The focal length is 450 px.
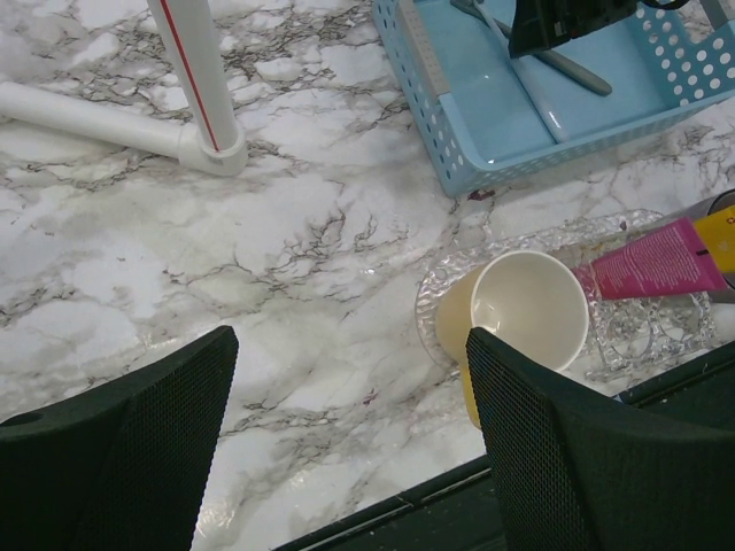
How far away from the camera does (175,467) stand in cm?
10.4

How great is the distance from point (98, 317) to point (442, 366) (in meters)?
0.27

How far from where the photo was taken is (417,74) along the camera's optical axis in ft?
1.17

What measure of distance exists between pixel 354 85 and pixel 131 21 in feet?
0.63

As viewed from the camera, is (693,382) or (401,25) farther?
(693,382)

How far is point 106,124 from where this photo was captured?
0.33m

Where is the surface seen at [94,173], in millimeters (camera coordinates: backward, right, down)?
(-345, -214, -83)

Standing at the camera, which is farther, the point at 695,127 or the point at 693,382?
the point at 695,127

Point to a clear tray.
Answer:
[632,327]

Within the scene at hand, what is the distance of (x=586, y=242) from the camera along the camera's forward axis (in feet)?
1.37

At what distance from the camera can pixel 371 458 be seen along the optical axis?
0.35 meters

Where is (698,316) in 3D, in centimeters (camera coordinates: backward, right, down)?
(-42.8, 31.5, 3.4)

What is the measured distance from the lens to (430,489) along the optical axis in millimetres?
353

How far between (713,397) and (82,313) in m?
0.55

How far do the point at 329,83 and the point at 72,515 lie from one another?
1.280ft

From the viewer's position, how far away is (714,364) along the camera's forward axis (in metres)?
0.42

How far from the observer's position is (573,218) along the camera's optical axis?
421mm

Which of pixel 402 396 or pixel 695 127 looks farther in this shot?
pixel 695 127
